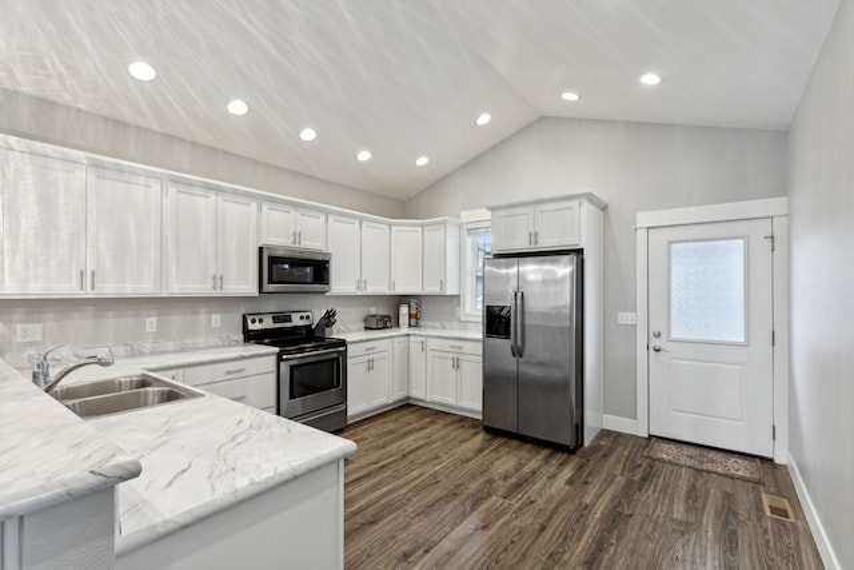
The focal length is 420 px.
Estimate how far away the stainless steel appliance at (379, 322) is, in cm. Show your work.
Edges: (363, 321), (392, 321)
Physical size ≈ 34.5 cm
Apparent size = 392 - 363 = 29 px
Depth = focal length × physical size / apparent size = 420 × 34.5 / 29 = 499.7 cm
